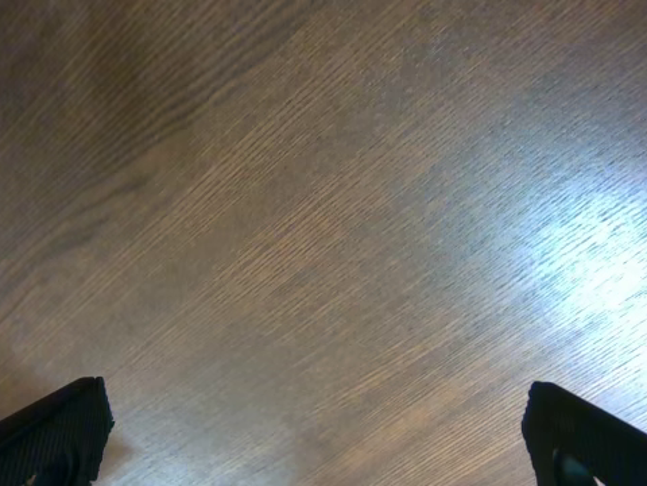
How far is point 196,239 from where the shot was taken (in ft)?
0.852

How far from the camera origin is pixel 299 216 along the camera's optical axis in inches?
9.97

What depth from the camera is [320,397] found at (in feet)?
0.955

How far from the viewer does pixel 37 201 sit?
25.6 centimetres

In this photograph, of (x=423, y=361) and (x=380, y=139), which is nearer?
(x=380, y=139)

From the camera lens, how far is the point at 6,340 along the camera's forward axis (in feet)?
0.940

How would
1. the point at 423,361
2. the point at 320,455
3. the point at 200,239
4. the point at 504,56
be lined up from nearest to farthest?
the point at 504,56, the point at 200,239, the point at 423,361, the point at 320,455

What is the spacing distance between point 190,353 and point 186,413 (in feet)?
0.160

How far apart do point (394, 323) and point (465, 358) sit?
0.170 feet

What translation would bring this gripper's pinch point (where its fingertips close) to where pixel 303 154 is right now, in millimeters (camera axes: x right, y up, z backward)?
(-8, 83, -147)

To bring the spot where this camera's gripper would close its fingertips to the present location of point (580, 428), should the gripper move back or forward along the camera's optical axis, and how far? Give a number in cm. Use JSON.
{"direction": "back", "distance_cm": 1.9}

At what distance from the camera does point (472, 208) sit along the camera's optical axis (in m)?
0.249

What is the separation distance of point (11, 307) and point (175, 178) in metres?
0.146

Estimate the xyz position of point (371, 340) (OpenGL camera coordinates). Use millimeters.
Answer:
(30, -62, -277)

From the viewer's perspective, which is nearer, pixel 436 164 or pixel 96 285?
pixel 436 164

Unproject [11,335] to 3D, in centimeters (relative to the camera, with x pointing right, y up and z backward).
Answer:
(-20.8, -6.2, -28.5)

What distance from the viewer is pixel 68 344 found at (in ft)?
0.936

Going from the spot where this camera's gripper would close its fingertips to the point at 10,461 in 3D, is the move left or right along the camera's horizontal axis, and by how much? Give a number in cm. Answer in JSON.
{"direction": "left", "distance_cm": 4.5}

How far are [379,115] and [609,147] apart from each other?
125mm

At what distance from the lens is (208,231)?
10.15 inches

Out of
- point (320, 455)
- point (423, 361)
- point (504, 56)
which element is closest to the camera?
point (504, 56)

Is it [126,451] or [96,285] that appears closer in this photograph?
[96,285]

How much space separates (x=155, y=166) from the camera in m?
0.247

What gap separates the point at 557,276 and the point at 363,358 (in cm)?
12.6

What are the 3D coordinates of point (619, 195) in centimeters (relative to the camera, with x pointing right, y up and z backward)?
(16.3, 2.6, -24.4)

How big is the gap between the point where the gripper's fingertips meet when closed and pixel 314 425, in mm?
223

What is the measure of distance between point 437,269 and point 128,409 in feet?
0.754
